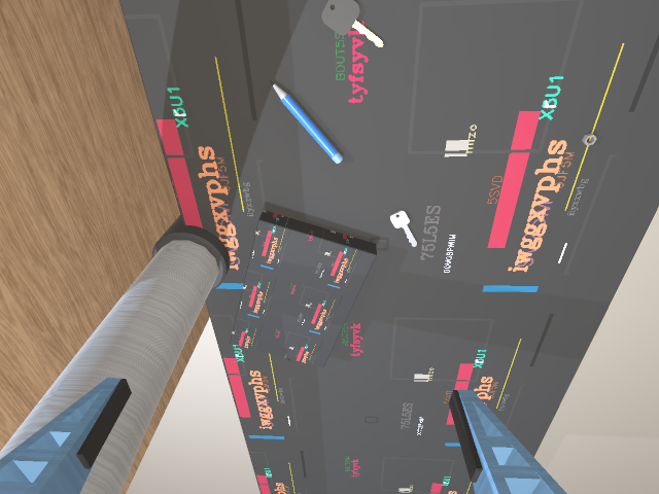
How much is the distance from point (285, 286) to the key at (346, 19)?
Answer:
28.5 centimetres
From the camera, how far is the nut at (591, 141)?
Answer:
35.4 centimetres
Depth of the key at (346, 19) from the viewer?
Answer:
31.2 centimetres
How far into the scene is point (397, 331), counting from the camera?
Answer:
51.0 centimetres
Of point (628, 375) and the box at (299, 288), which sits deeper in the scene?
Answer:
Point (628, 375)
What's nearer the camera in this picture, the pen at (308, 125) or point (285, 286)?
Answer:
The pen at (308, 125)
